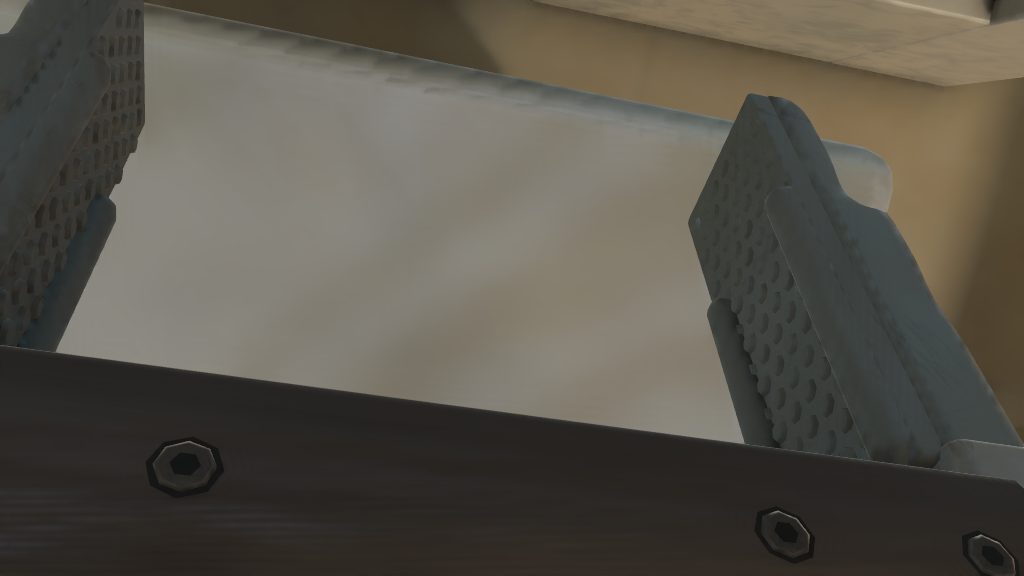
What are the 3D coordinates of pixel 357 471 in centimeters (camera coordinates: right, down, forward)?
(-1.1, 1.3, 6.3)

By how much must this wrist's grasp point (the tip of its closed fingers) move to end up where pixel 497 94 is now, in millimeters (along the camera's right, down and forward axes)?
(6, -32, 143)

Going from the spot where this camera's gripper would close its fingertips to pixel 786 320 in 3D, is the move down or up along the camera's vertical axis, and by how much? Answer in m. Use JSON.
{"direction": "down", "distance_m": 0.034}

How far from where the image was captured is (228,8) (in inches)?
30.51

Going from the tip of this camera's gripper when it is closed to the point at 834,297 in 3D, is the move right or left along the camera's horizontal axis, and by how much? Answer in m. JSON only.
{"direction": "right", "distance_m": 0.050}

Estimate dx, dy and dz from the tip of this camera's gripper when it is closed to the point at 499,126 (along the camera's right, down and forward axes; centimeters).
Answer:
(0.7, -2.2, 14.3)

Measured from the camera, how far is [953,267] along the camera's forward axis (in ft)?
2.713

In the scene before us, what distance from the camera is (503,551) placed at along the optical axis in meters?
0.061

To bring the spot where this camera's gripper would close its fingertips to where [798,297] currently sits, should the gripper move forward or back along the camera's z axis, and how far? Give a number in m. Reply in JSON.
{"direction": "back", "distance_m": 0.028}

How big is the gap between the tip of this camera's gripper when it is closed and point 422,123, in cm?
14.5

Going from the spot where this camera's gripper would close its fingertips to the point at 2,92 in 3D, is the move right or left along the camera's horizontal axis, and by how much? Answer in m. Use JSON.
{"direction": "left", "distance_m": 0.045}

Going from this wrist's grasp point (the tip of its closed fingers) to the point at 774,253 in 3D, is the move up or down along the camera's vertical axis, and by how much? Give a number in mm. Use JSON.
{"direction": "down", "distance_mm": 25}

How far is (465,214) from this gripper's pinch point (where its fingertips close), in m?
0.147

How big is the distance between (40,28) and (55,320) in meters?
0.036

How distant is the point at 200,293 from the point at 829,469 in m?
0.259

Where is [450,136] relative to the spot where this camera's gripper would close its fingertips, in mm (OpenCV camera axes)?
(-9, -19, 143)

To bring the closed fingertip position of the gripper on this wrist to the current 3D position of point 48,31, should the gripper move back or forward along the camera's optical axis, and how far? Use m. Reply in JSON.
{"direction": "back", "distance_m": 0.039}

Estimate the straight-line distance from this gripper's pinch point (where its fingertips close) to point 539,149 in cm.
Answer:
14.6

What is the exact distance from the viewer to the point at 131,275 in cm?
29.8

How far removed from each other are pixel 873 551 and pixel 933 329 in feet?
0.164
